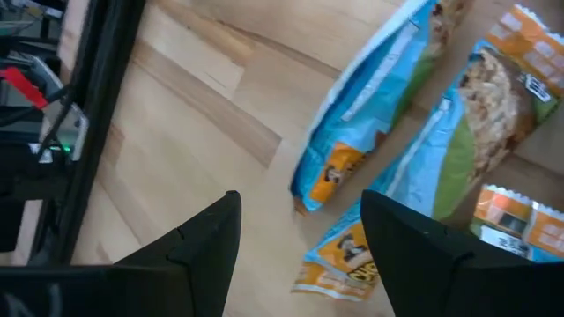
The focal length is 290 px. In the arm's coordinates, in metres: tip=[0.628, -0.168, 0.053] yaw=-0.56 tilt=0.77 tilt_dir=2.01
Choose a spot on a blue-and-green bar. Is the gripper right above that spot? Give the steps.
Blue-and-green bar: pixel (458, 140)
Where the gripper would land: (361, 194)
Error right in the picture ≈ 0.047 m
Error up in the picture ≈ 0.023 m
Picture right, in the arm's axes = (cos(yaw), sin(yaw)) = (cos(-0.56), sin(-0.56)) = (0.847, -0.531)
Picture up, in the arm's axes = (-sin(yaw), cos(yaw)) = (0.531, 0.847)
Move = error right * picture right + error up * picture up = 0.047 * (0.847, -0.531) + 0.023 * (0.531, 0.847) = (0.052, -0.005) m
Target = tip + move = (0.628, -0.168) + (0.052, -0.005) = (0.680, -0.173) m
Distance to move = sqrt(0.052^2 + (-0.005)^2) = 0.052 m
Lined up (within 0.02 m)? 0.052 >= 0.02, so no
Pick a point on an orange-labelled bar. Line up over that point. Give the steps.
Orange-labelled bar: pixel (510, 219)
Where the gripper would land: (361, 194)
Error right in the picture ≈ 0.060 m
Error up in the picture ≈ -0.005 m
Picture right, in the arm's axes = (cos(yaw), sin(yaw)) = (cos(-0.56), sin(-0.56)) = (0.847, -0.531)
Picture up, in the arm's axes = (-sin(yaw), cos(yaw)) = (0.531, 0.847)
Move = error right * picture right + error up * picture up = 0.060 * (0.847, -0.531) + (-0.005) * (0.531, 0.847) = (0.048, -0.036) m
Target = tip + move = (0.628, -0.168) + (0.048, -0.036) = (0.676, -0.204) m
Distance to move = sqrt(0.048^2 + (-0.036)^2) = 0.060 m
Lined up already (within 0.02 m)? 0.060 >= 0.02, so no
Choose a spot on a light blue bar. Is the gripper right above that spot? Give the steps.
Light blue bar: pixel (374, 111)
Where the gripper would land: (361, 194)
Error right in the picture ≈ 0.015 m
Error up in the picture ≈ 0.038 m
Picture right, in the arm's axes = (cos(yaw), sin(yaw)) = (cos(-0.56), sin(-0.56)) = (0.847, -0.531)
Picture up, in the arm's axes = (-sin(yaw), cos(yaw)) = (0.531, 0.847)
Move = error right * picture right + error up * picture up = 0.015 * (0.847, -0.531) + 0.038 * (0.531, 0.847) = (0.033, 0.024) m
Target = tip + move = (0.628, -0.168) + (0.033, 0.024) = (0.661, -0.144) m
Distance to move = sqrt(0.033^2 + 0.024^2) = 0.041 m
Lined up (within 0.02 m)? 0.041 >= 0.02, so no
